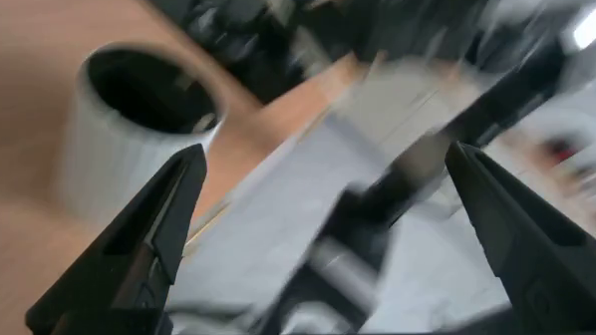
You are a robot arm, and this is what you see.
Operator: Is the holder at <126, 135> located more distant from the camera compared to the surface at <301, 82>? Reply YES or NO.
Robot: NO
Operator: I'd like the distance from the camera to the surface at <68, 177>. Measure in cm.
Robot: 36.9
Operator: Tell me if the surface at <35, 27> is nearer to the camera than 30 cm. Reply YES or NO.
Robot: NO
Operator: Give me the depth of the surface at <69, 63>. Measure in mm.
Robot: 527
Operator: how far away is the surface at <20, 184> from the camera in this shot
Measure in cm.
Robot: 38.2
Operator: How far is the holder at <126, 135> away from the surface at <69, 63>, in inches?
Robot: 14.0
